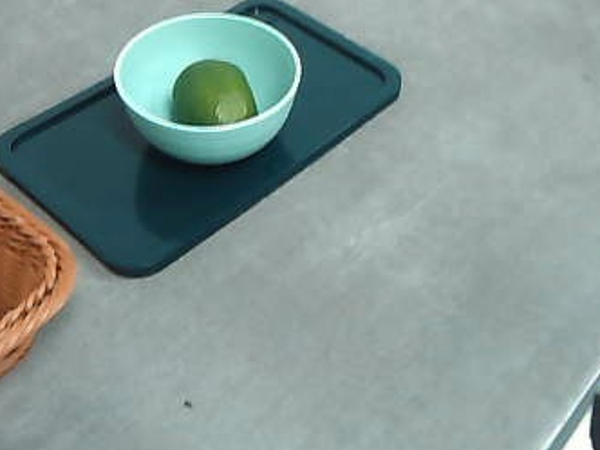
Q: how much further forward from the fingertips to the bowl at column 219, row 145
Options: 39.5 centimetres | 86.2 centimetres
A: 39.5 centimetres
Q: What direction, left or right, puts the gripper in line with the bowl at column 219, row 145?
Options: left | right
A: left
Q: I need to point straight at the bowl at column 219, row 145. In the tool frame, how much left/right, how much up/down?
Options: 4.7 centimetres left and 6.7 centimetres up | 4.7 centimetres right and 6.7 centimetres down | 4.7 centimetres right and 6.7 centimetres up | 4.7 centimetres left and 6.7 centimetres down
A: 4.7 centimetres left and 6.7 centimetres down
